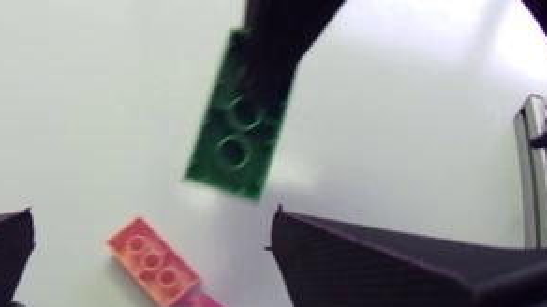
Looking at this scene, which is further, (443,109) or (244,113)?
(443,109)

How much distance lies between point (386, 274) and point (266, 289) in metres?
0.225

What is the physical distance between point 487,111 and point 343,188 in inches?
7.39

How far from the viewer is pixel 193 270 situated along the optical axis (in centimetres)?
26.2

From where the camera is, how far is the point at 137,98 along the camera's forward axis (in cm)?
36.3

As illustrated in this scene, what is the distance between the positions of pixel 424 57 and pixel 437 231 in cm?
19.3

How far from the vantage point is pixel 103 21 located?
1.372ft

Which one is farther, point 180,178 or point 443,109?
point 443,109

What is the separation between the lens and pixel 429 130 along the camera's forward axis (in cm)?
37.4

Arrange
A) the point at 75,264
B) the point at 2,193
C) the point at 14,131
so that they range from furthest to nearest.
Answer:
the point at 14,131 → the point at 2,193 → the point at 75,264

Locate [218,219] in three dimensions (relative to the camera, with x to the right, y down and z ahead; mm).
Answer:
(-39, 49, 309)

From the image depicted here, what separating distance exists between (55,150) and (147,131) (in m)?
0.081

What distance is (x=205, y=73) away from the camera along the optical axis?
0.386m

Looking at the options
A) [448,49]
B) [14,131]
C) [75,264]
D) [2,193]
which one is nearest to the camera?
[75,264]

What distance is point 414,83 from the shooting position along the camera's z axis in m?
0.405

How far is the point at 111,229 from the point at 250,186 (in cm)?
12.7

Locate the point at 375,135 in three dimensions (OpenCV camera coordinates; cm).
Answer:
(9.0, -1.4, 36.5)

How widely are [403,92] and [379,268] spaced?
13.65 inches

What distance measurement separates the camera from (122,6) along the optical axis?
17.14 inches

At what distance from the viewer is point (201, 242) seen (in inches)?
11.72

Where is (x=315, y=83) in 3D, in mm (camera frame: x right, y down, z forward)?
(40, -63, 392)

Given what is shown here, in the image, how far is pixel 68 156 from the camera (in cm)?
32.2

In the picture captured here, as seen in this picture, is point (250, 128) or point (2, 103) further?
point (2, 103)
